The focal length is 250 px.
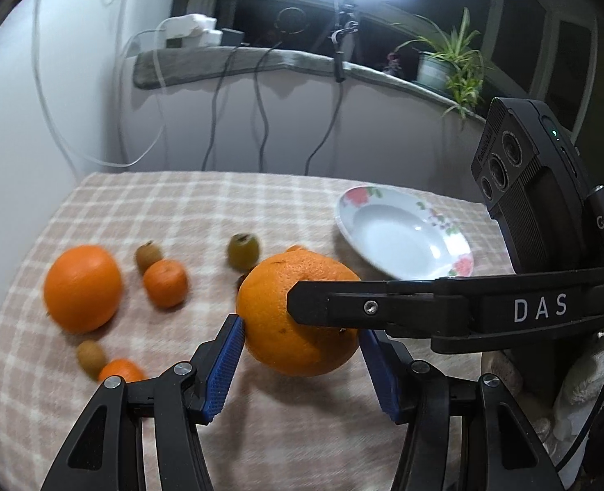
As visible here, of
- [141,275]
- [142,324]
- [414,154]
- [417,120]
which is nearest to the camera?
[142,324]

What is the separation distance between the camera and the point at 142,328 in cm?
15.9

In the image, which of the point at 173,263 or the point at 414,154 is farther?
the point at 414,154

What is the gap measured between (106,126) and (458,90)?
2.376ft

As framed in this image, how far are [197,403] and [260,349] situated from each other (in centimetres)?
5.4

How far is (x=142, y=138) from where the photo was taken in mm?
436

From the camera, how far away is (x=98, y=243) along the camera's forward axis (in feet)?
0.683

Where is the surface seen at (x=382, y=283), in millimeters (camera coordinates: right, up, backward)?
(30, -14, -89)

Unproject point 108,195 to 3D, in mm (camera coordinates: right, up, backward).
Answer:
(-267, 73, -270)

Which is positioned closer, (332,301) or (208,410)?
(208,410)

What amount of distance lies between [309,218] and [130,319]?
22.3cm

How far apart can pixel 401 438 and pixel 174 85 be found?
1.997 ft

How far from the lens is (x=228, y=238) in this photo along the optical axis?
251 millimetres

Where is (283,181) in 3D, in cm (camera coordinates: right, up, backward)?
(-2.6, 9.3, -36.0)

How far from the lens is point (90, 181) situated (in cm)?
28.5

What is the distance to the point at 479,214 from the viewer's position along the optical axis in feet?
1.434

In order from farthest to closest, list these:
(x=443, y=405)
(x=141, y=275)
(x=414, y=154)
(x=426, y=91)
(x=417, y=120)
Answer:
1. (x=414, y=154)
2. (x=417, y=120)
3. (x=426, y=91)
4. (x=141, y=275)
5. (x=443, y=405)

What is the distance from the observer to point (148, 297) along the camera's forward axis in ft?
0.592

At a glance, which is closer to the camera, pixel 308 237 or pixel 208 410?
pixel 208 410

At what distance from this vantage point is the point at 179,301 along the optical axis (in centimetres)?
17.8

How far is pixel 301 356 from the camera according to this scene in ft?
0.356

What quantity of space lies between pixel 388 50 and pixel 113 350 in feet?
4.680

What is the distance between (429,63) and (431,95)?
132mm
